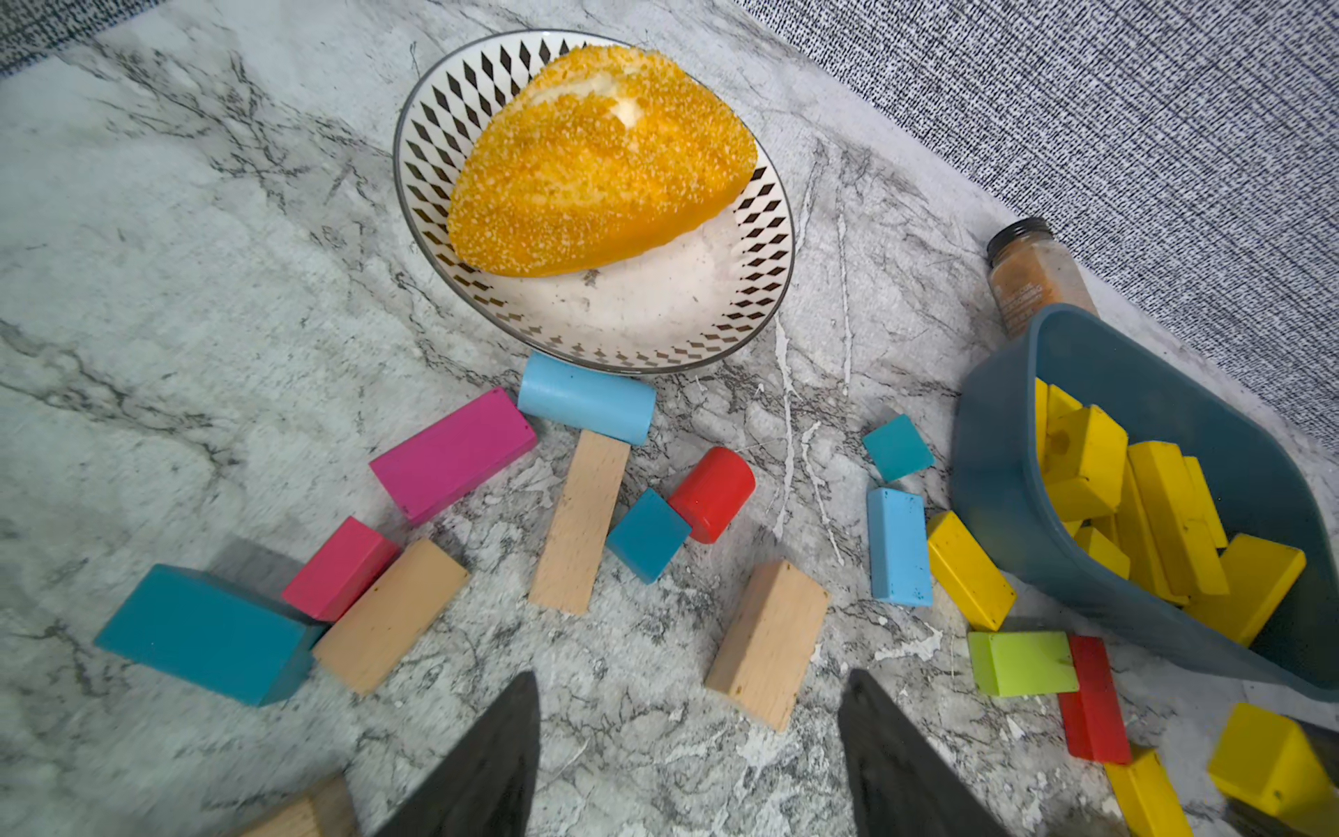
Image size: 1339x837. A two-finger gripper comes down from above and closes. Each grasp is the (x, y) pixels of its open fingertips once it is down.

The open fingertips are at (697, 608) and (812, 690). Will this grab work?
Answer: Yes

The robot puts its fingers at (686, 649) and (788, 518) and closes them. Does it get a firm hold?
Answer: No

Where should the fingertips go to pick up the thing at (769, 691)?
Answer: [[745, 543], [782, 745]]

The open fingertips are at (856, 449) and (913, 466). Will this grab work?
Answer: Yes

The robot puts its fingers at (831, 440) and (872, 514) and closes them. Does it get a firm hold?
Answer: No

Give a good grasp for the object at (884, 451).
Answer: [[864, 420], [905, 490]]

